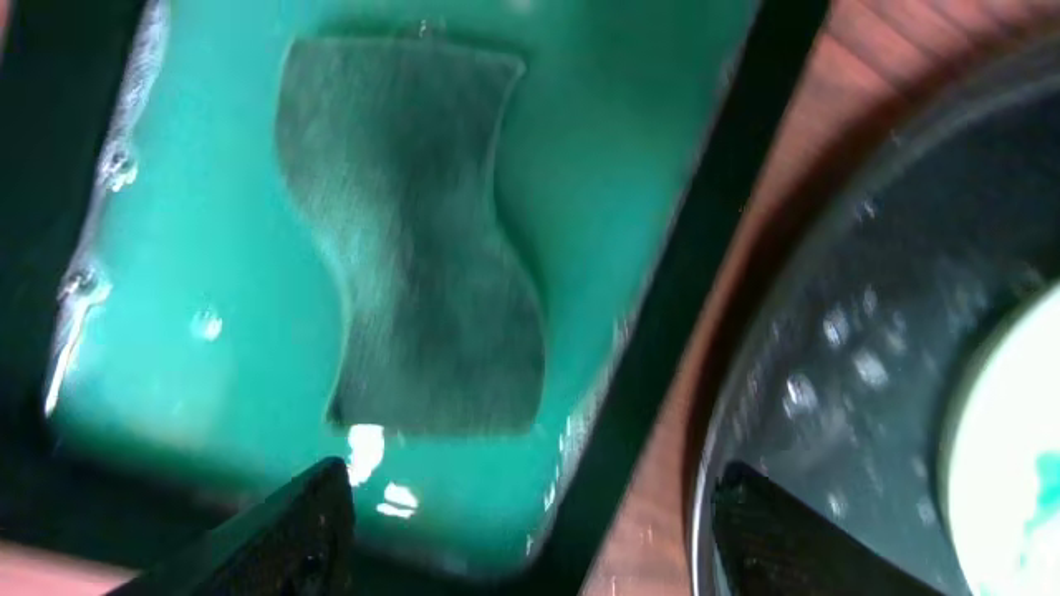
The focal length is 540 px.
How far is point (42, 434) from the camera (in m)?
0.167
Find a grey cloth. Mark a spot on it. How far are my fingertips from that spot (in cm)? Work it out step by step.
Where the fingertips would meet: at (528, 489), depth ≈ 9.5 cm
Grey cloth: at (414, 232), depth ≈ 14.9 cm
Ahead = object depth - fingertip depth = 14.9 - 9.5 = 5.4 cm
Right of the fingertips ≈ -3.2 cm
Down from the fingertips ≈ -5.2 cm
Distance = sqrt(ahead^2 + right^2 + down^2) = sqrt(5.4^2 + (-3.2)^2 + (-5.2)^2) = 8.2 cm
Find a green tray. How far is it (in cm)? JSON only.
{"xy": [197, 249], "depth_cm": 16.4}
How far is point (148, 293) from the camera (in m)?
0.165
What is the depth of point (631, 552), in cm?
20.6
